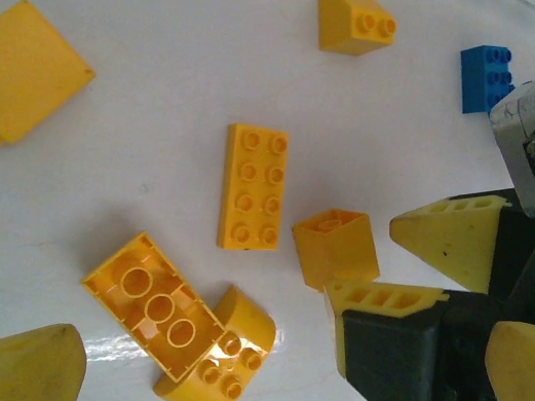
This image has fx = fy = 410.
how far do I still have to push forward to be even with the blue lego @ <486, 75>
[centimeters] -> Measured along the approach axis, the fingertips are short of the blue lego @ <486, 75> by 23.4 cm.
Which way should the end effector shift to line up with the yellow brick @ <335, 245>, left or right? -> In this image, the yellow brick @ <335, 245> sits on the gripper's right.
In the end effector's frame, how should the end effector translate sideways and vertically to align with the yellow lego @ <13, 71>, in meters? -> The sideways and vertical offset from the gripper's axis to the yellow lego @ <13, 71> is 0.090 m left and 0.051 m up.
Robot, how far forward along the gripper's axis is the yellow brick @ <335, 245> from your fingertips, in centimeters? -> The gripper's remaining advance to be level with the yellow brick @ <335, 245> is 11.0 cm.
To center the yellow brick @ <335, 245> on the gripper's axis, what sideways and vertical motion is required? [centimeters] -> To center the yellow brick @ <335, 245> on the tool axis, the gripper moves 2.8 cm right and 4.4 cm down.
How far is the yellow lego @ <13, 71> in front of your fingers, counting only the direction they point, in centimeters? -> The forward offset of the yellow lego @ <13, 71> from the gripper's fingertips along the approach axis is 6.7 cm.
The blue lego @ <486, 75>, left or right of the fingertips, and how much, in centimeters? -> The off-center distance of the blue lego @ <486, 75> from the gripper centerline is 15.0 cm right.
